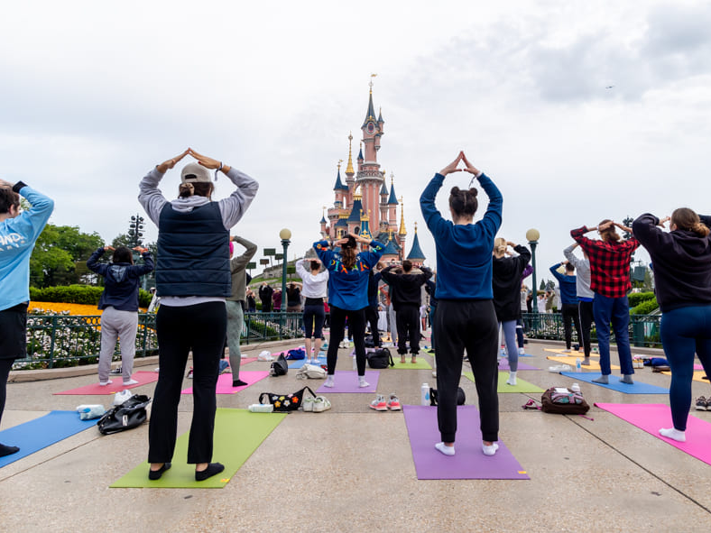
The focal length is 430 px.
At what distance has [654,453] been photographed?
3.46 meters

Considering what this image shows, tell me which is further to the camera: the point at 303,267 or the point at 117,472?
the point at 303,267

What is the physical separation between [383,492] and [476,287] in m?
1.65

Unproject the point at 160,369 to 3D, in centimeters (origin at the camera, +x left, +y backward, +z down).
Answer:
(138, -299, 72)

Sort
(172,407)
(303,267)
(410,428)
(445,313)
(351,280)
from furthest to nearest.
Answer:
(303,267), (351,280), (410,428), (445,313), (172,407)

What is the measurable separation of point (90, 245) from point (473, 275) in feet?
243

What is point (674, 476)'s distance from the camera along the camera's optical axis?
2.99m

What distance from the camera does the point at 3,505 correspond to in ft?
8.23

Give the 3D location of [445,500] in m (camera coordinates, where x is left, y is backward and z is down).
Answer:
(-0.54, -2.61, 1.41)

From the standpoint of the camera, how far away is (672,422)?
415 cm

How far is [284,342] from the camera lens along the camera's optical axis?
13.2m

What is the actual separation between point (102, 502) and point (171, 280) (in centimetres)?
140

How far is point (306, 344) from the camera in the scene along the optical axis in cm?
856

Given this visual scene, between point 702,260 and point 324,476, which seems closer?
point 324,476

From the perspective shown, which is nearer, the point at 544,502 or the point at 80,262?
the point at 544,502

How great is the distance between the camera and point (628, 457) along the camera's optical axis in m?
3.35

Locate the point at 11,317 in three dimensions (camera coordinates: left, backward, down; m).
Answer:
(2.77, -3.38, 0.41)

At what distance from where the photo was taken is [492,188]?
367cm

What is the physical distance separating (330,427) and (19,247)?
3130 millimetres

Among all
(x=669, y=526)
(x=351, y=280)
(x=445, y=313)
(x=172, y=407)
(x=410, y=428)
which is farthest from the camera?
(x=351, y=280)

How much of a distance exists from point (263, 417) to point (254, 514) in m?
2.22

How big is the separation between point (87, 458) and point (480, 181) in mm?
3901

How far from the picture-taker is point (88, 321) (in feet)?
28.0
